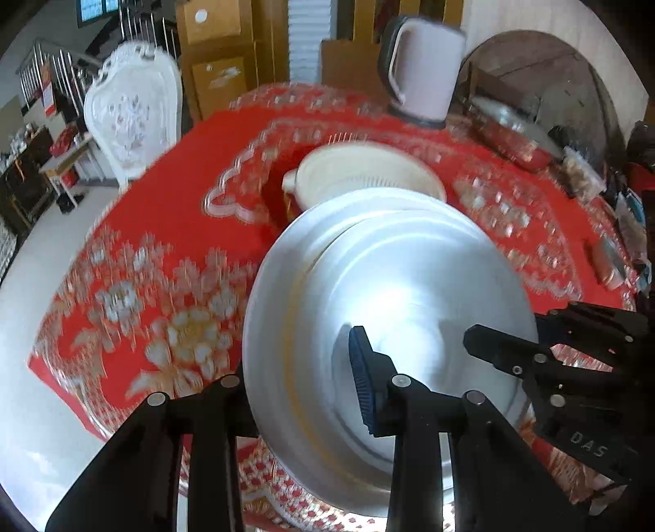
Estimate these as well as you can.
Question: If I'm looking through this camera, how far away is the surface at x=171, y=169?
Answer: About 0.336 m

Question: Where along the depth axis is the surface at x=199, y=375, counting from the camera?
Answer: About 0.173 m

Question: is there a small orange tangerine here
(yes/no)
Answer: No

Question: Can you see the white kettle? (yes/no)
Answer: Yes

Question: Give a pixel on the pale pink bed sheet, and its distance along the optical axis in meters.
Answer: No pale pink bed sheet in view

